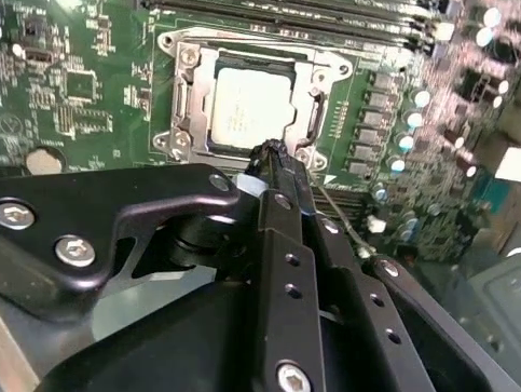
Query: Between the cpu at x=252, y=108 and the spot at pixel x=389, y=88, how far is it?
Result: 7.7 cm
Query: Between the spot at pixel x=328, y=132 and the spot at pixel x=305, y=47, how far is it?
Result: 5.1 cm
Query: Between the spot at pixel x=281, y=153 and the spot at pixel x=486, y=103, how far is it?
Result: 14.8 cm
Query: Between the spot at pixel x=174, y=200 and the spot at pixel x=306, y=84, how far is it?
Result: 14.7 cm
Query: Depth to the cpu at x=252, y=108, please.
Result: 23.3 cm
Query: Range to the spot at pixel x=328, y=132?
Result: 25.1 cm
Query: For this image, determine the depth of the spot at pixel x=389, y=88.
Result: 23.7 cm
